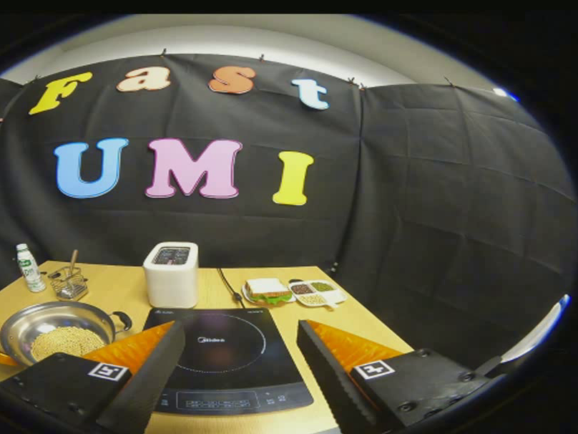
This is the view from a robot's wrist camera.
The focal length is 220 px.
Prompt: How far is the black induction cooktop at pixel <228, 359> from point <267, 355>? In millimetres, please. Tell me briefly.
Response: Best guess: 71 mm.

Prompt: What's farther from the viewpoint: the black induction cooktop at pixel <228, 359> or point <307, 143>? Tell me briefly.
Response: Looks like point <307, 143>.

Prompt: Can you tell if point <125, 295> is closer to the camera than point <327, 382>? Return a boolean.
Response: false

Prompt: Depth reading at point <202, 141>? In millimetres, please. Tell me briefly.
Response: Around 756 mm.

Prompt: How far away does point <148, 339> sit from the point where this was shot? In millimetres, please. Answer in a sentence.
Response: It's roughly 84 mm from the lens.

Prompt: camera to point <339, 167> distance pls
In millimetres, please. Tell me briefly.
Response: About 1028 mm from the camera.

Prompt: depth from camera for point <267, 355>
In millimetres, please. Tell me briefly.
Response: 303 mm from the camera.

